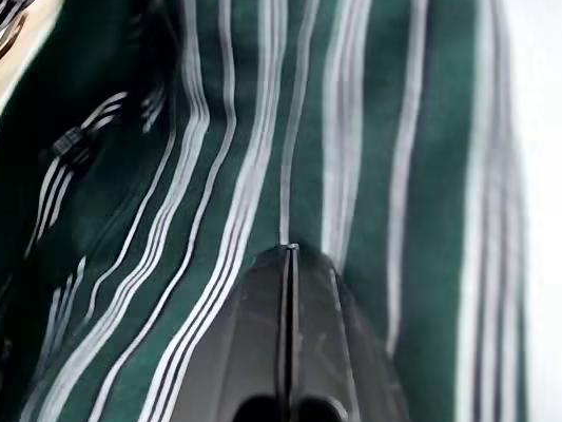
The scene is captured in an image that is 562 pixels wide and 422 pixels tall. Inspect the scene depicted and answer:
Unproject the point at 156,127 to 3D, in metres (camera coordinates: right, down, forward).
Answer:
(-0.058, -0.039, 0.150)

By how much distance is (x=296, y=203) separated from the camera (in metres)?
0.10

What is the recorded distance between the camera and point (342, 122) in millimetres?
100

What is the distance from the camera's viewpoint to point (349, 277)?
8.6 cm

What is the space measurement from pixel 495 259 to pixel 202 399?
0.07 meters

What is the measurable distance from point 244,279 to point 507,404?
0.200 feet

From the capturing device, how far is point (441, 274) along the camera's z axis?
0.262ft

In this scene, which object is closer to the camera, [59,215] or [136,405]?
[136,405]

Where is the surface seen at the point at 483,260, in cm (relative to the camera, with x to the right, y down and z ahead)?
(4.9, 1.2, 7.7)

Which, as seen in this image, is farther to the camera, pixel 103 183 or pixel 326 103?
pixel 103 183

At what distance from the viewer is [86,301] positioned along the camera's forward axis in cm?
13.8

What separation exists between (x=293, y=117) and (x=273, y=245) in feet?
0.15

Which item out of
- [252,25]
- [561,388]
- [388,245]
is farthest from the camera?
[252,25]

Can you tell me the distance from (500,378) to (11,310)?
0.634ft

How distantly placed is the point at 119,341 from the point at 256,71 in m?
0.12

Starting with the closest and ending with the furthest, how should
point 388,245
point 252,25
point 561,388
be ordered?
point 561,388 < point 388,245 < point 252,25

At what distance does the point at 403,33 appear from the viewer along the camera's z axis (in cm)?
9.8

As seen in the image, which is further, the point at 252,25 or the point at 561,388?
the point at 252,25

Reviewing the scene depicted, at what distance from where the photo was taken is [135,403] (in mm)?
96

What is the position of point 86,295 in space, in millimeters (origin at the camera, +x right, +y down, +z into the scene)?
(-85, 37, 139)

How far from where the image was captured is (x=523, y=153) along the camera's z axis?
8.0 centimetres

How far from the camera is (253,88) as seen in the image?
0.414ft

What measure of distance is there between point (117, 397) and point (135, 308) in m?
0.03
